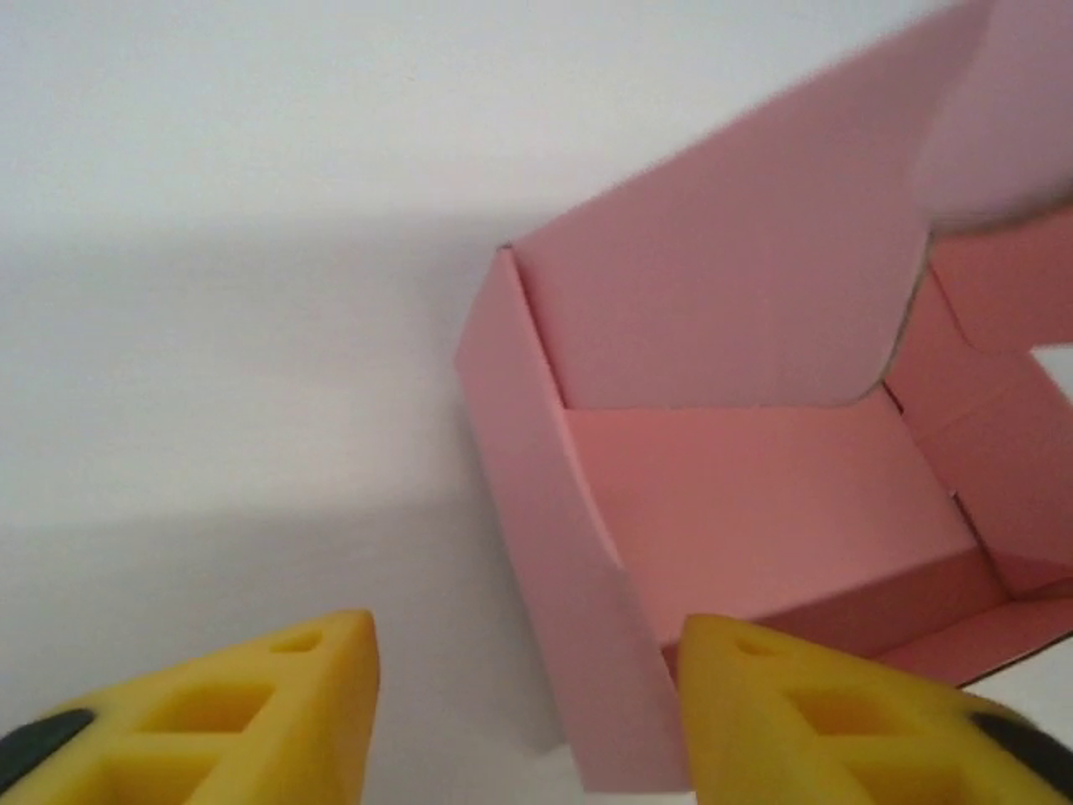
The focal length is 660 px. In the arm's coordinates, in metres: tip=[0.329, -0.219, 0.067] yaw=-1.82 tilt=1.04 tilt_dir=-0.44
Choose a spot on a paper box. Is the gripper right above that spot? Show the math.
Paper box: at (755, 487)
Going straight down, the gripper lands at: (459, 700)
Error right in the picture ≈ 0.084 m
Error up in the picture ≈ 0.061 m
Picture right, in the arm's axes = (cos(yaw), sin(yaw)) = (cos(-1.82), sin(-1.82)) = (-0.247, -0.969)
Picture up, in the arm's axes = (-sin(yaw), cos(yaw)) = (0.969, -0.247)
Move = error right × picture right + error up × picture up = 0.084 × (-0.247, -0.969) + 0.061 × (0.969, -0.247) = (0.038, -0.096) m
Goal = tip + move = (0.329, -0.219) + (0.038, -0.096) = (0.367, -0.315) m
Length of the move = √(0.038² + (-0.096)²) = 0.103 m
Lined up (within 0.02 m)? 0.103 ≥ 0.02, so no
